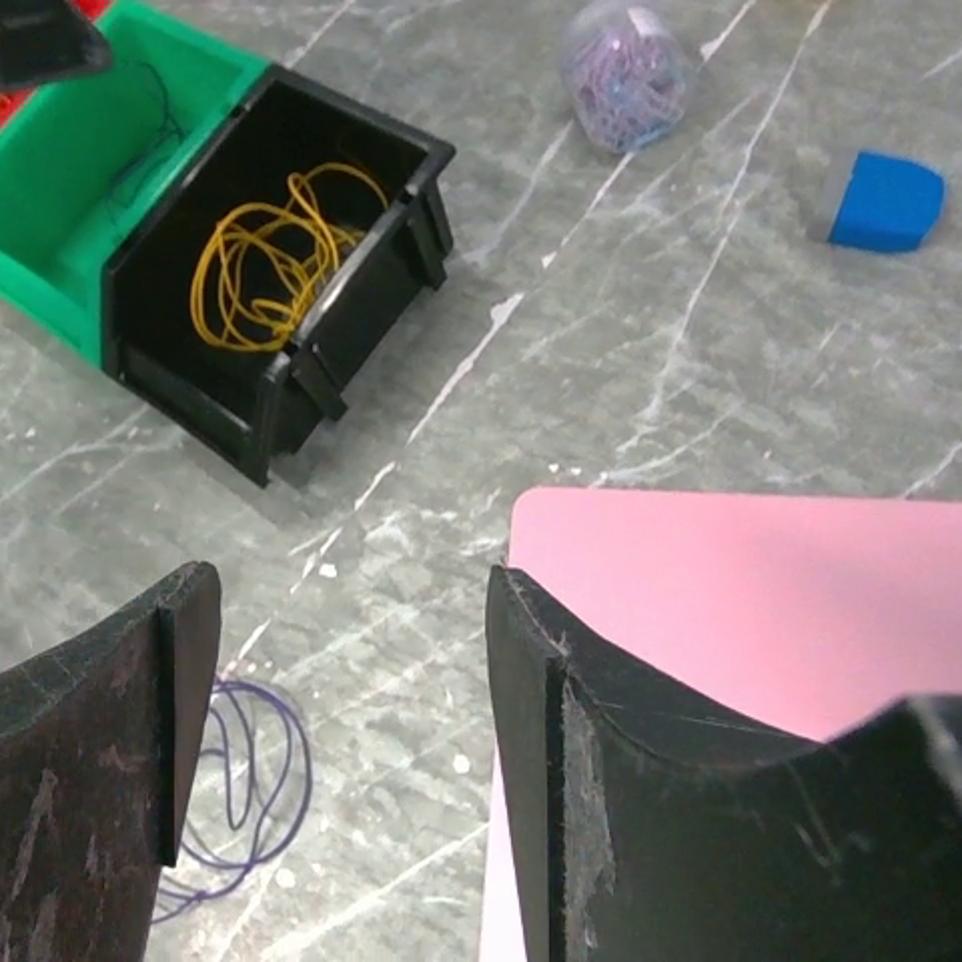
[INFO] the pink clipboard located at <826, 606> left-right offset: 196 millimeters to the right
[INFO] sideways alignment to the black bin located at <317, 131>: 31 millimeters to the left
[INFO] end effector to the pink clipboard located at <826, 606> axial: 117 millimeters
